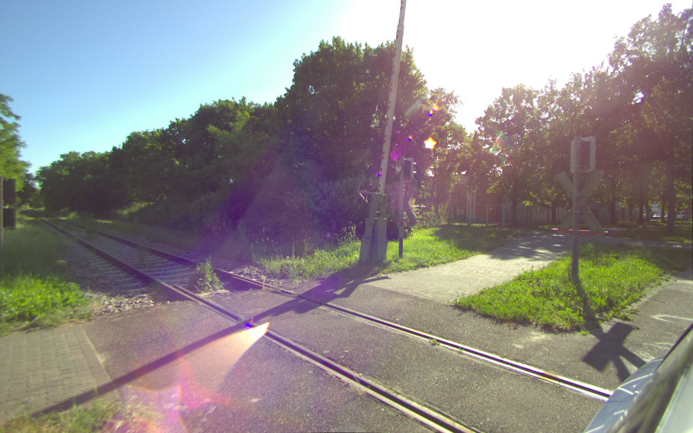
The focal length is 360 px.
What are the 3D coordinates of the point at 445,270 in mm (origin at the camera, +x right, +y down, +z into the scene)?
(2548, 1374, 8763)

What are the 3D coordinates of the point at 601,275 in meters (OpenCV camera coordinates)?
(5.24, 1.22, 7.23)

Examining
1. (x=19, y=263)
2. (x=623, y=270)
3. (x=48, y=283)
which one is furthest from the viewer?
(x=623, y=270)

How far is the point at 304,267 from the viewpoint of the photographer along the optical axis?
8471 millimetres

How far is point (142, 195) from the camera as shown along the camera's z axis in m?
41.7

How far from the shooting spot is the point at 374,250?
361 inches

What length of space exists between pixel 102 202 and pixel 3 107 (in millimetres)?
16460

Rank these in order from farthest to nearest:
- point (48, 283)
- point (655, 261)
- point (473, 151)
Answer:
point (473, 151), point (655, 261), point (48, 283)

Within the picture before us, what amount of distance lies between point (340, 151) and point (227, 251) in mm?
15481

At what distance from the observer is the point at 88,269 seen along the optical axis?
9584 mm

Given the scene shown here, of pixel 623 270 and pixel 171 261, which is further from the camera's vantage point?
pixel 171 261

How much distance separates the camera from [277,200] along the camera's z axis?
18369 mm

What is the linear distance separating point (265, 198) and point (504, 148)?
22635 millimetres

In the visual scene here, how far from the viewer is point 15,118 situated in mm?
43878

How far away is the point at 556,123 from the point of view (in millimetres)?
30572

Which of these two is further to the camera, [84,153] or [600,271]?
[84,153]

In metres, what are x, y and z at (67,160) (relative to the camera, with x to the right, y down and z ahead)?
(-53.13, -9.63, 69.42)

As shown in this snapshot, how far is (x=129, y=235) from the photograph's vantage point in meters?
21.0

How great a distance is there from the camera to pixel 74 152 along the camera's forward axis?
71423 millimetres

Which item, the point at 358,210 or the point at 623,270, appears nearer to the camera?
the point at 623,270

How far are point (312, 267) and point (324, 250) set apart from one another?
3199mm

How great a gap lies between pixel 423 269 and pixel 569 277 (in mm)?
3219

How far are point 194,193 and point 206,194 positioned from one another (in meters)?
1.20
